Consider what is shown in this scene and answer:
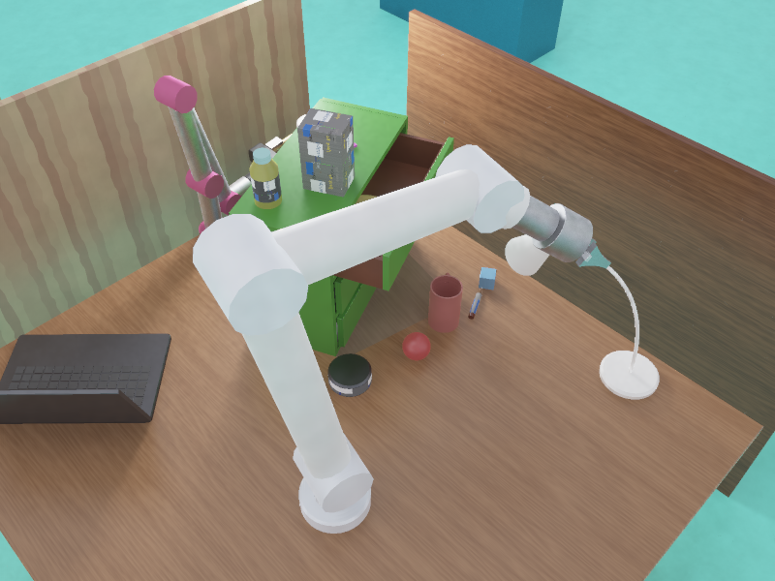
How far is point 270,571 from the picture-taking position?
121.9 cm

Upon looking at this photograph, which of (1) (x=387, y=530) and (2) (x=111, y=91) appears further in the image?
(2) (x=111, y=91)

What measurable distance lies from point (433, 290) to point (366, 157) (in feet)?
1.001

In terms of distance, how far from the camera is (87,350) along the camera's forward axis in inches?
59.63

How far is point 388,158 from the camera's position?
5.287 ft

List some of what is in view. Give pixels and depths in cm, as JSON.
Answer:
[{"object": "ball", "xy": [416, 346], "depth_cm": 147.7}, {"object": "laptop", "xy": [83, 370], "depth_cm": 147.8}]

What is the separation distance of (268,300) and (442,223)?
0.322 metres

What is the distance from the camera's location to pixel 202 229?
173.0 cm

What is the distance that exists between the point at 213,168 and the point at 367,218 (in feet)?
2.645

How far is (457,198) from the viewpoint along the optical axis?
1.047m

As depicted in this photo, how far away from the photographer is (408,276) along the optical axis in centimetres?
167.8

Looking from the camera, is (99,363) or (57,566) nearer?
(57,566)

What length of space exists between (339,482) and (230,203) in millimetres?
809

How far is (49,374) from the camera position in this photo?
1.472m

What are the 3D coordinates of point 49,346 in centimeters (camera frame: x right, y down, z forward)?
(-68.1, 11.2, 152.1)

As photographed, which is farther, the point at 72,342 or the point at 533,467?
the point at 72,342

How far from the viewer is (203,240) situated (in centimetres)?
82.5

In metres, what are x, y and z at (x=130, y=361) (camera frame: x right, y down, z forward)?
(-0.510, 0.141, 1.495)
